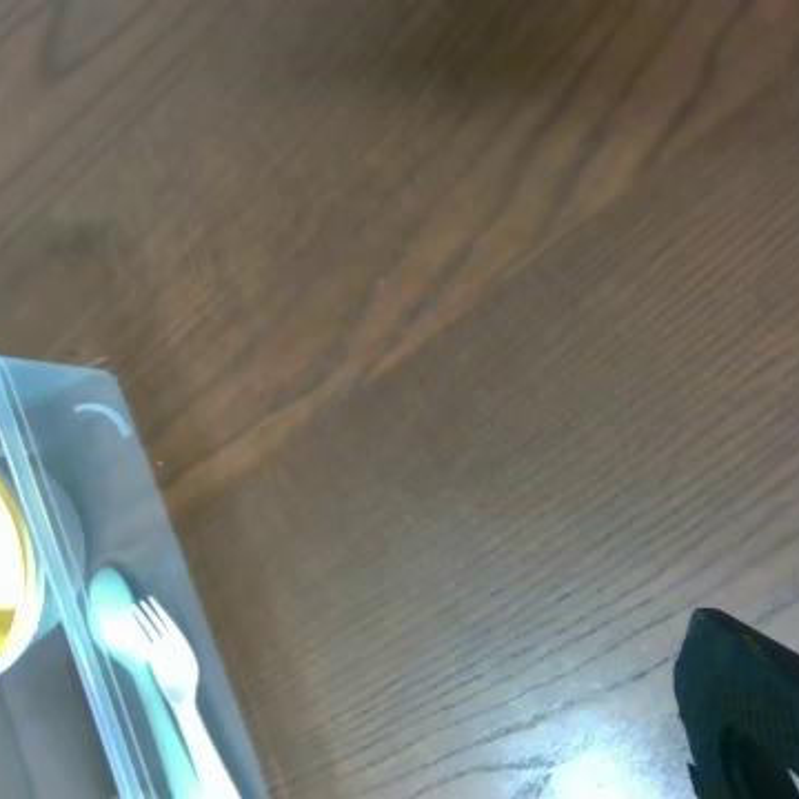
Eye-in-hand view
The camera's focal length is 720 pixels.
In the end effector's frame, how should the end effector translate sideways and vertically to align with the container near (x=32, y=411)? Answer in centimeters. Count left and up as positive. (+12.6, -6.2)
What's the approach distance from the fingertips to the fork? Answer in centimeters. 21.3
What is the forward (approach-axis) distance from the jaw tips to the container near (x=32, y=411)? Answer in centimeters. 20.3
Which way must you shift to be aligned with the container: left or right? left
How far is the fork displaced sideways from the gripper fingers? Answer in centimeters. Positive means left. +8.2
